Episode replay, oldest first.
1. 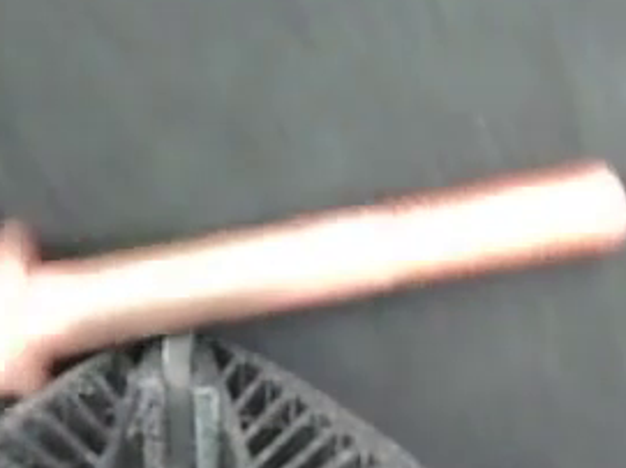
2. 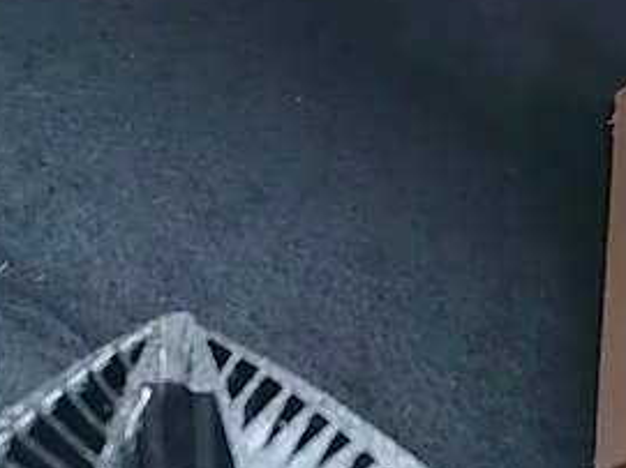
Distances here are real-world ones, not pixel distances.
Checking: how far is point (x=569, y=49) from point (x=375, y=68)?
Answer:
9.3 centimetres
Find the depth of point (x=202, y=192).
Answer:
25.1 centimetres
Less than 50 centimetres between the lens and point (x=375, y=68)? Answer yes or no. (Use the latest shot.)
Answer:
yes
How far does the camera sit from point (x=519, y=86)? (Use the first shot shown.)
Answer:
13.6 centimetres
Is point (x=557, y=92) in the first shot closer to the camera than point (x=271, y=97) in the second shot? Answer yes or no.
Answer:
yes
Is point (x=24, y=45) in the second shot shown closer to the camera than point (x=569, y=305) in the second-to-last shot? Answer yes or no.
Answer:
no
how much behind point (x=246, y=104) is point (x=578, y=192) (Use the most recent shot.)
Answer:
5.7 centimetres
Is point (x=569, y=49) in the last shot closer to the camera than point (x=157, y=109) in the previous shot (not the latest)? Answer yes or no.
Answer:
no
